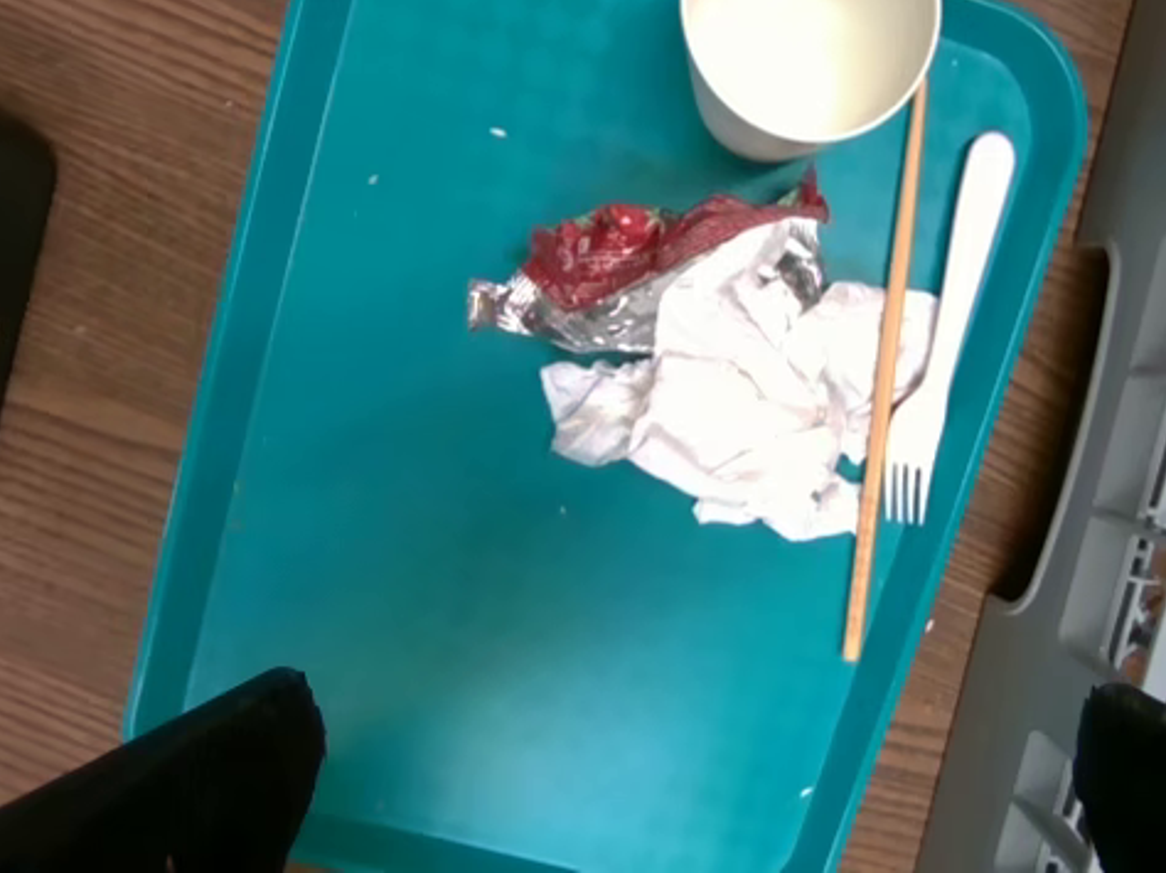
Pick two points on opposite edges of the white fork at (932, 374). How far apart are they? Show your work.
Actual span ≈ 16.0 cm
Edges: (895, 519), (995, 134)
Span in pixels = √((995 − 895)² + (519 − 134)²) = 398 px
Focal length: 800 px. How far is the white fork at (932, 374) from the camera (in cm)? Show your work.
Distance from the camera = focal length × actual span / span in pixels = 800 × 16.0 / 398 = 32.2 cm
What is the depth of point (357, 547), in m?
0.33
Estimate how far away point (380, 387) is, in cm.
31.6
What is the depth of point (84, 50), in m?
0.29
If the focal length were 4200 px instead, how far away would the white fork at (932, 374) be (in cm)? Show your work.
Distance from the camera = focal length × actual span / span in pixels = 4200 × 16.0 / 398 = 168.8 cm
